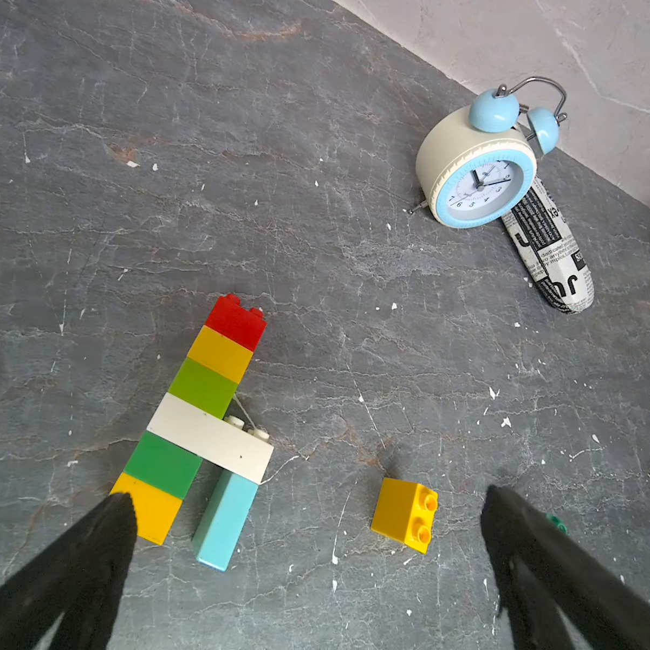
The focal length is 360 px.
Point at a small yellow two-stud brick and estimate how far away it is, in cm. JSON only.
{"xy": [406, 506], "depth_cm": 21.6}
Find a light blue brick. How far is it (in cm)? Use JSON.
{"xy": [219, 531], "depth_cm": 17.8}
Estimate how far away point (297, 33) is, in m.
0.35
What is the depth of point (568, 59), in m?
0.41
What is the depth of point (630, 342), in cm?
40.6
